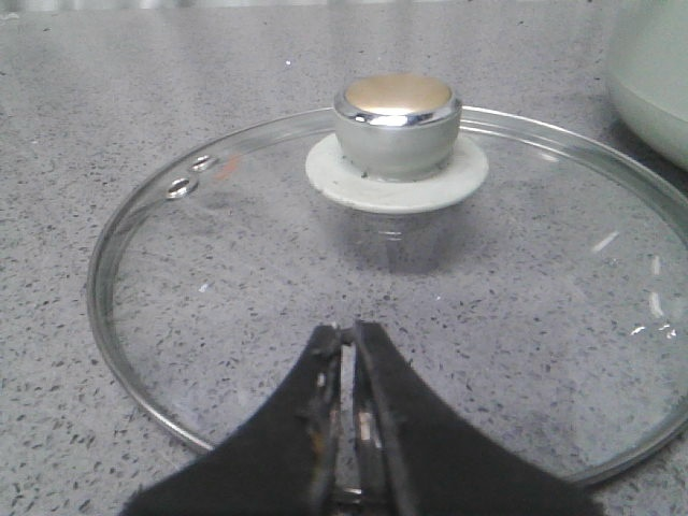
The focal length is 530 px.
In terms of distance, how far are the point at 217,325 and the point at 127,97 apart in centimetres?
25.5

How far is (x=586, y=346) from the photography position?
0.174m

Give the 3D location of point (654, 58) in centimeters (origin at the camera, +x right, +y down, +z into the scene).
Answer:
(13.8, -7.9, 23.8)

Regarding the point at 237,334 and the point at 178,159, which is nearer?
the point at 237,334

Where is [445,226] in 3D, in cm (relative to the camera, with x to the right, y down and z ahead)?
(4.4, -0.5, 23.3)

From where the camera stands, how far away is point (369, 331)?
0.359ft

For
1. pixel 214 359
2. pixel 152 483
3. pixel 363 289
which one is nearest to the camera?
pixel 152 483

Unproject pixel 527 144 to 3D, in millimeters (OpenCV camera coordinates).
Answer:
(102, -51, 296)

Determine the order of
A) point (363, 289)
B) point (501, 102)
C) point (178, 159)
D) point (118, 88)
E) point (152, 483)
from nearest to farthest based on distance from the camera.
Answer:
point (152, 483) < point (363, 289) < point (178, 159) < point (501, 102) < point (118, 88)

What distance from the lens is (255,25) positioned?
0.534m

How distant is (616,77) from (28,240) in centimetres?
29.2

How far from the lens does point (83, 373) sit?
0.570ft

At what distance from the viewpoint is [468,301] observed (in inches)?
7.60

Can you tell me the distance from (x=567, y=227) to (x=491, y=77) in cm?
19.5

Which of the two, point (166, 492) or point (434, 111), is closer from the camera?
point (166, 492)

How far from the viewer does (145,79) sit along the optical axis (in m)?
0.411

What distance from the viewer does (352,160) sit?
7.90 inches

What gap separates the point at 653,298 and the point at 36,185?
0.945 ft

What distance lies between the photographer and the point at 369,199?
18.6 centimetres

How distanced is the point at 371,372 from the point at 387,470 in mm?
23

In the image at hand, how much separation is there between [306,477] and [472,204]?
0.661 feet

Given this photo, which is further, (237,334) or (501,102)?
(501,102)

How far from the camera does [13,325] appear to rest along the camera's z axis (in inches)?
7.62
